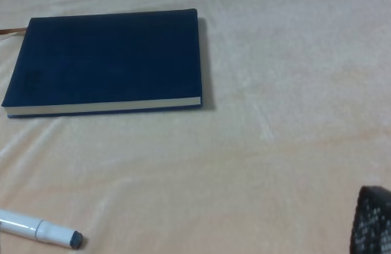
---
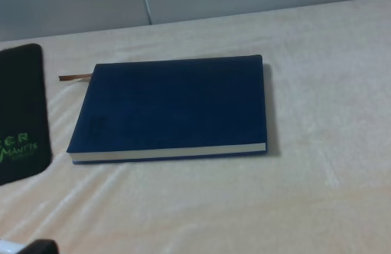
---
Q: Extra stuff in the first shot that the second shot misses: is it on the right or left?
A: right
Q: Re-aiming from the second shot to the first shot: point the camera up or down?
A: down
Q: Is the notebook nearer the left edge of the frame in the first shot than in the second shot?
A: yes
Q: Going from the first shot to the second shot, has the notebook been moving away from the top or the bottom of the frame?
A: the top
